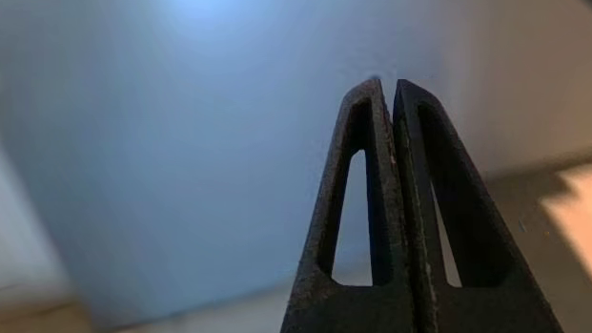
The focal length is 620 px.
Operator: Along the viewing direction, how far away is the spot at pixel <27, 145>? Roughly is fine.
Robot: 77 cm
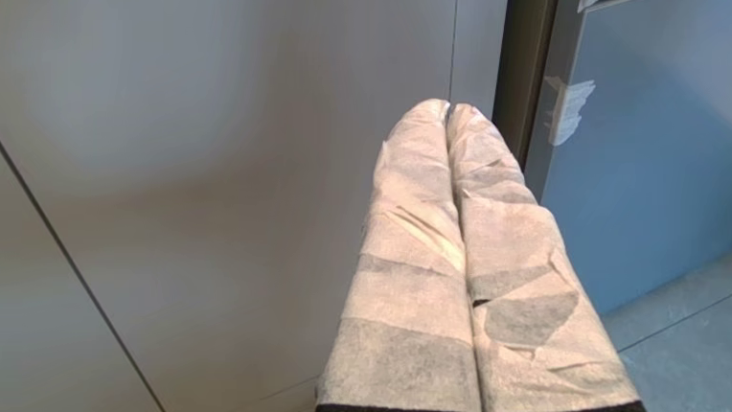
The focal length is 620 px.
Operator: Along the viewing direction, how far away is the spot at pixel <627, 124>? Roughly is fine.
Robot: 79 cm
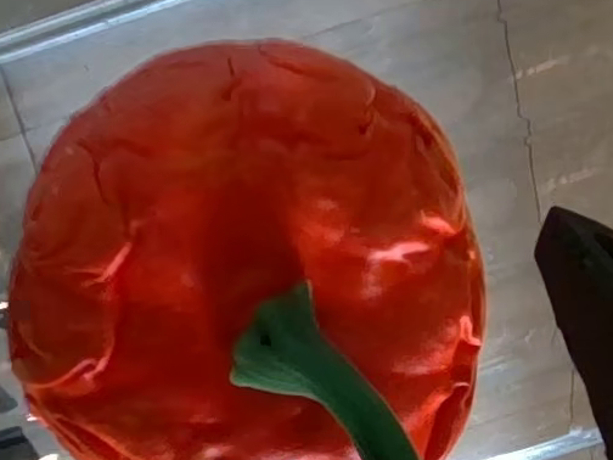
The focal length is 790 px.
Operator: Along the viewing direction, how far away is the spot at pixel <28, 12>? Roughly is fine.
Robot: 20 cm
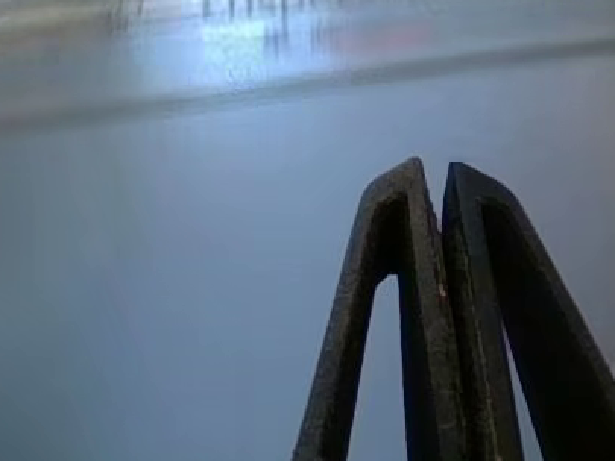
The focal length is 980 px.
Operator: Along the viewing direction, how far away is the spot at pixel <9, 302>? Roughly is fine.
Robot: 69 cm
